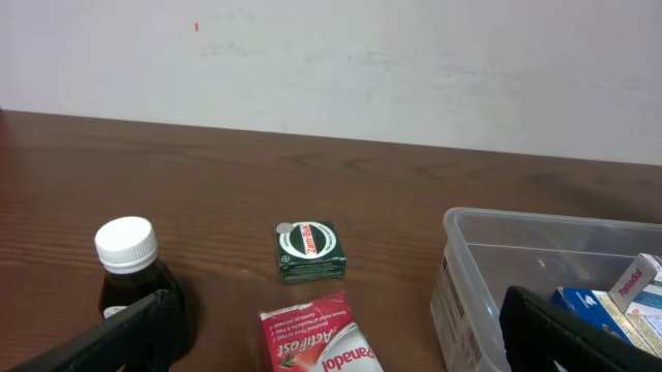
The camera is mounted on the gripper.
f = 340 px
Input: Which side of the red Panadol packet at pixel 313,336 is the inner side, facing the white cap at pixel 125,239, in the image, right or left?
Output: left
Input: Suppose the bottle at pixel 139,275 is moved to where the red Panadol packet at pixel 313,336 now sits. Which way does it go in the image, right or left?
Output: right
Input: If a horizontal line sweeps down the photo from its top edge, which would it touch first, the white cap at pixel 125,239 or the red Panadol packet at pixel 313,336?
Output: the white cap
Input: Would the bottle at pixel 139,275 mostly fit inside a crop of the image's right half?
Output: no
